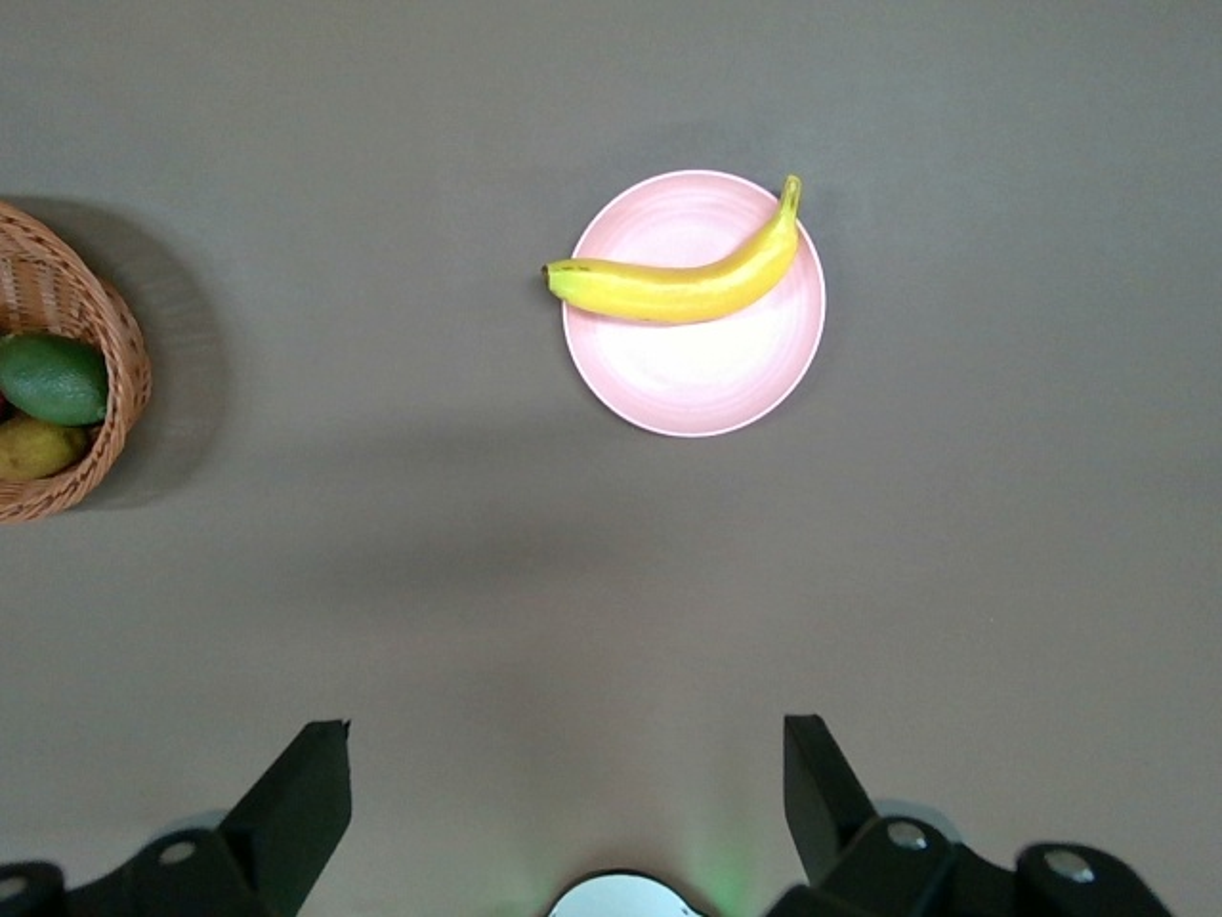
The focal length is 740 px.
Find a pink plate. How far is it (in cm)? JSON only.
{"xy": [711, 377], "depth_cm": 58.0}
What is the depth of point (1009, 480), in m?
0.603
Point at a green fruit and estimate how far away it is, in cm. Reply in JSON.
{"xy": [52, 377], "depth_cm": 52.7}
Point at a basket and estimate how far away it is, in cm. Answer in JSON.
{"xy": [52, 295], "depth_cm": 56.4}
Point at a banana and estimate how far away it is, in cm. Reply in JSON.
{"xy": [596, 285], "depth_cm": 53.0}
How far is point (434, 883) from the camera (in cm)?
70.6
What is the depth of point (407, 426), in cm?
60.8
